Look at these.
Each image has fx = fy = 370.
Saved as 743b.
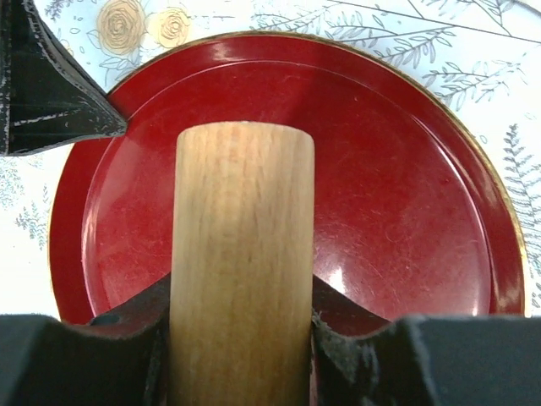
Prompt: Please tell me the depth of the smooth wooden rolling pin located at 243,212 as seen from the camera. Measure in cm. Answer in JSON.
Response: {"value_cm": 7.6}

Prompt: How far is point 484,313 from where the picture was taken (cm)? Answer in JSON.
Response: {"value_cm": 22.0}

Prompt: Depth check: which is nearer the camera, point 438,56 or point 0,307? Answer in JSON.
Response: {"value": "point 438,56"}

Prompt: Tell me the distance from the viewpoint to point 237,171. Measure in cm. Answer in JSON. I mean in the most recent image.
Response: {"value_cm": 7.6}

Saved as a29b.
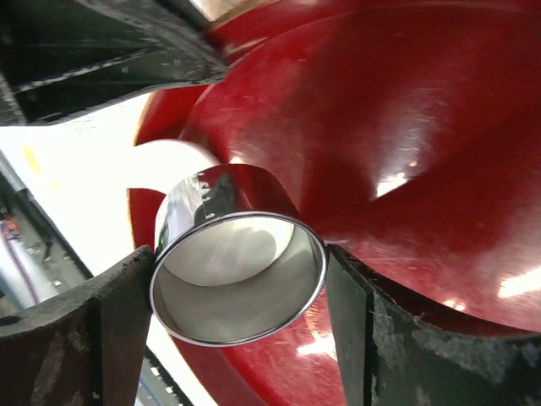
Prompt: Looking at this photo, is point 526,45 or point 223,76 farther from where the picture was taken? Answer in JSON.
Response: {"value": "point 223,76"}

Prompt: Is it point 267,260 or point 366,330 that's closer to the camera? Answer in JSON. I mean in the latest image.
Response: {"value": "point 366,330"}

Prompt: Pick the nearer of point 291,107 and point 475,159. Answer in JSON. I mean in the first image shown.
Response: {"value": "point 475,159"}

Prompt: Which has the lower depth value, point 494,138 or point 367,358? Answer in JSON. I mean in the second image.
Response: {"value": "point 367,358"}

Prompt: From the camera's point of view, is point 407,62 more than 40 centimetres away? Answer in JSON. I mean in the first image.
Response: {"value": false}

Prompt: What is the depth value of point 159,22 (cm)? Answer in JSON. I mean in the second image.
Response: {"value_cm": 10.9}

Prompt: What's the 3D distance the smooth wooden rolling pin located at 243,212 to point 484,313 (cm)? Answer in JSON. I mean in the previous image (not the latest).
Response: {"value_cm": 20.3}

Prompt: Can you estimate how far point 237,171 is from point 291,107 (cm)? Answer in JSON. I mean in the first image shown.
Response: {"value_cm": 15.8}

